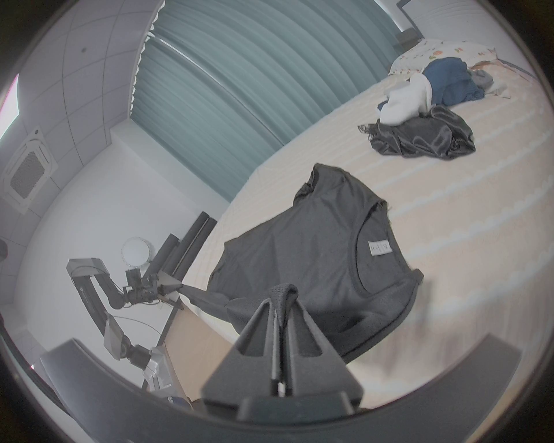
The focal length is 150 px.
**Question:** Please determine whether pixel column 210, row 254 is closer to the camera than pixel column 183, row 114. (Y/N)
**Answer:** Y

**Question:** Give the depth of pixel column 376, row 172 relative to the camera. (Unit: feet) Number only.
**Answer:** 0.9

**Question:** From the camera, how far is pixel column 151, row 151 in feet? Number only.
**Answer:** 6.1

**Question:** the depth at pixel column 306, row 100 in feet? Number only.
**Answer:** 4.0

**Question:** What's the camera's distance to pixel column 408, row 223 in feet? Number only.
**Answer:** 0.6

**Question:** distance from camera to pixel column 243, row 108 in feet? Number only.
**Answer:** 4.7

